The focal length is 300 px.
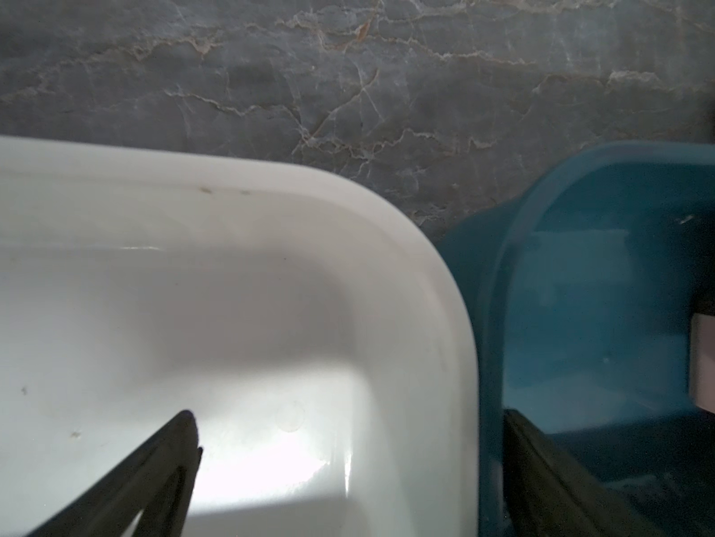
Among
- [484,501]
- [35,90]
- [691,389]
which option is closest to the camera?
[484,501]

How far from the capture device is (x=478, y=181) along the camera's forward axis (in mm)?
151

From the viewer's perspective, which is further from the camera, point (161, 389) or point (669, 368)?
point (669, 368)

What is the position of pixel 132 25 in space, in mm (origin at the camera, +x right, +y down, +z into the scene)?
(-88, -88, 110)

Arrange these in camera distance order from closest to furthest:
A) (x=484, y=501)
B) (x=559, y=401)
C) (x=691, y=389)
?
(x=484, y=501) → (x=559, y=401) → (x=691, y=389)

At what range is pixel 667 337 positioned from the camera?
0.180 m

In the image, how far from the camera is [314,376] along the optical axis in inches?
5.09

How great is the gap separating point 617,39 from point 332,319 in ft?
0.697

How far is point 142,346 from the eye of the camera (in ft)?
0.366

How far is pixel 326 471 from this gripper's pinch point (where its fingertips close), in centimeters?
5.0

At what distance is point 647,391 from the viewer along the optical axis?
0.178 meters

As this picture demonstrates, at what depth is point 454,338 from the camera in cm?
7.7

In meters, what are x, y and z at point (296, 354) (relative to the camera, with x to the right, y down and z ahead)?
(-0.026, 0.034, 0.127)

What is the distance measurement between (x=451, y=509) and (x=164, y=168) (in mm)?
101

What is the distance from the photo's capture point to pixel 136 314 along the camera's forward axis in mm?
111

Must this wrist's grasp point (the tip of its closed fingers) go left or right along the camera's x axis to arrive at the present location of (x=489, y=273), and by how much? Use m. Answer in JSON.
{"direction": "right", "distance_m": 0.039}

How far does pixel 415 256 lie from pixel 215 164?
4.9cm

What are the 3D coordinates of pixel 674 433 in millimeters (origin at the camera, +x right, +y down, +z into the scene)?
(180, 88, 183)

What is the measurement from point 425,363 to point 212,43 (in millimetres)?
139

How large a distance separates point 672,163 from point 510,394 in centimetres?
10.9

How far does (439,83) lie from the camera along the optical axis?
144 mm

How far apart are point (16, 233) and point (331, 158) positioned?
0.383 feet

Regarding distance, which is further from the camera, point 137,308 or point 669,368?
point 669,368

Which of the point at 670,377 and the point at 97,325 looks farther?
the point at 670,377

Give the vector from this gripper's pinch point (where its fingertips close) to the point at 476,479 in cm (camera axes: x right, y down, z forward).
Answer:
(3.5, 0.2, -1.8)

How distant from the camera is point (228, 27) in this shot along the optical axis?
11.9 cm

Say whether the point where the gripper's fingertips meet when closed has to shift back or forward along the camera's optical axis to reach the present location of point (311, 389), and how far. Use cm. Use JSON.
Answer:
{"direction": "forward", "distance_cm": 3.3}
